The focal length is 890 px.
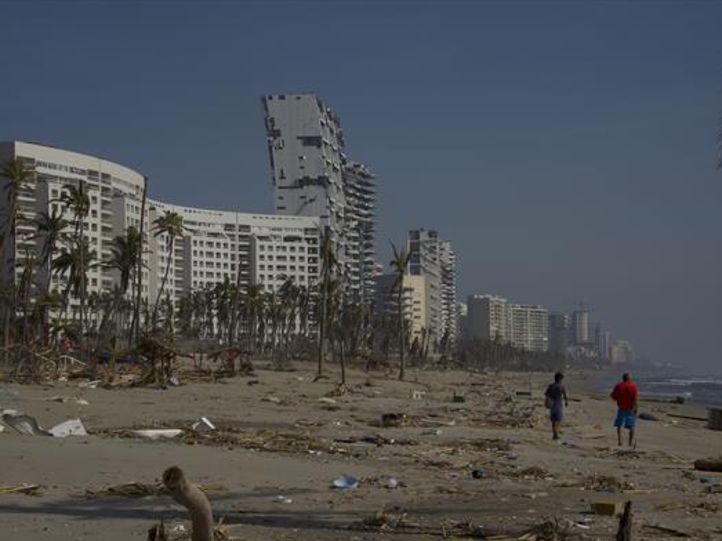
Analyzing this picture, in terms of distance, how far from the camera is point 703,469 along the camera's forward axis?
597 inches

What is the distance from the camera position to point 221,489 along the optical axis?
1071cm

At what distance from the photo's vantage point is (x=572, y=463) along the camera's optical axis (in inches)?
607

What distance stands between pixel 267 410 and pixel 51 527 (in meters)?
16.4

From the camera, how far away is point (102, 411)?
68.5 ft

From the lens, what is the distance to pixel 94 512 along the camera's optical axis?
8.96 metres

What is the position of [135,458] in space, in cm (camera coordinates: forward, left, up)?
(1249, 314, -263)

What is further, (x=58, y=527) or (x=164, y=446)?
(x=164, y=446)

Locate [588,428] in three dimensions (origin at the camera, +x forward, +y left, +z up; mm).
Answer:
(24160, -6179, -4289)

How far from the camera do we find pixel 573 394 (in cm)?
5684

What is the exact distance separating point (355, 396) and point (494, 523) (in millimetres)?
24256

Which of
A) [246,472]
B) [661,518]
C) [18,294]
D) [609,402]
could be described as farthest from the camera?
[18,294]

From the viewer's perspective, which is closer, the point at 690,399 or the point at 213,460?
the point at 213,460

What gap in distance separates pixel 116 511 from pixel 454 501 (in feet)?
12.7

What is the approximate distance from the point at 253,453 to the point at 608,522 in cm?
650

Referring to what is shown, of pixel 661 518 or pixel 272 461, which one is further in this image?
pixel 272 461

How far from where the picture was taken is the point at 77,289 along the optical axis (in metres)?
70.6

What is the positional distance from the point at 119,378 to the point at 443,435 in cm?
1609

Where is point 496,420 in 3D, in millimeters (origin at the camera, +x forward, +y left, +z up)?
(24416, -3706, -4103)

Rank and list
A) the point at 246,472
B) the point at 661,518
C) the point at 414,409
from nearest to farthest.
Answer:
the point at 661,518, the point at 246,472, the point at 414,409

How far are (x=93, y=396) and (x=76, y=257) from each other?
1516 inches

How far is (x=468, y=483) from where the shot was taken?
12.2 metres

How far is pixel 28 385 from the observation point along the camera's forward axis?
2913cm
